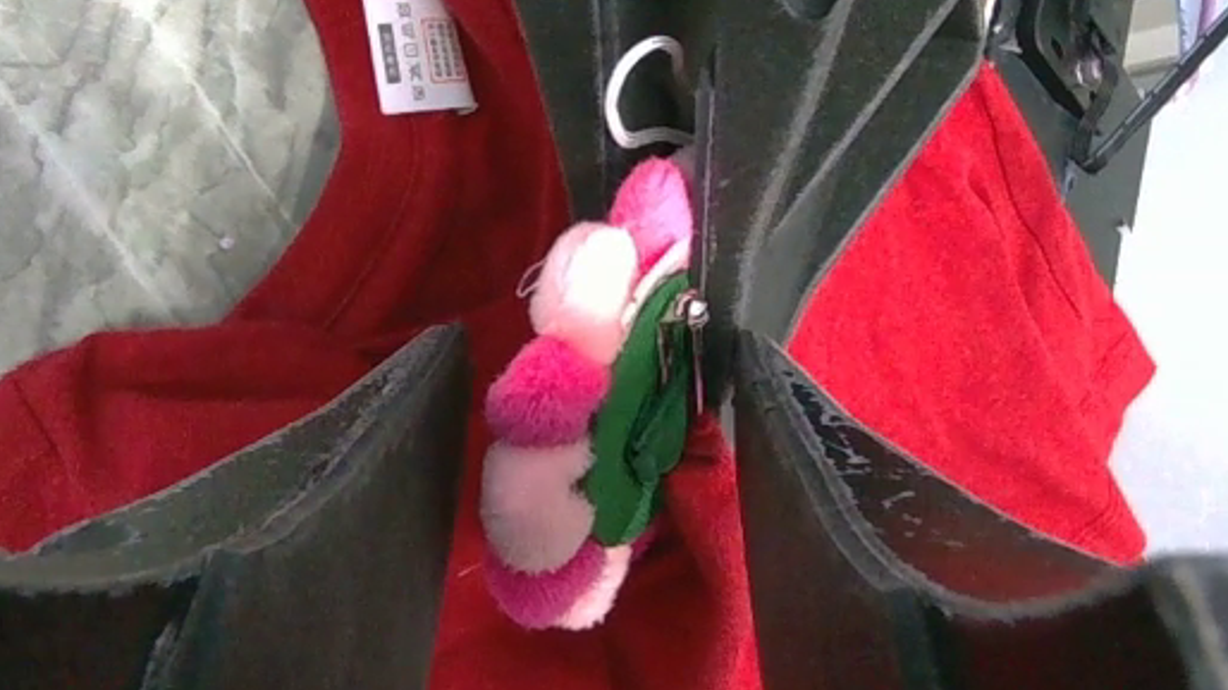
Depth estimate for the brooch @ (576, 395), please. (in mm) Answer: 126 mm
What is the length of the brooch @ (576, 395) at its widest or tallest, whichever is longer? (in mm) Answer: 65 mm
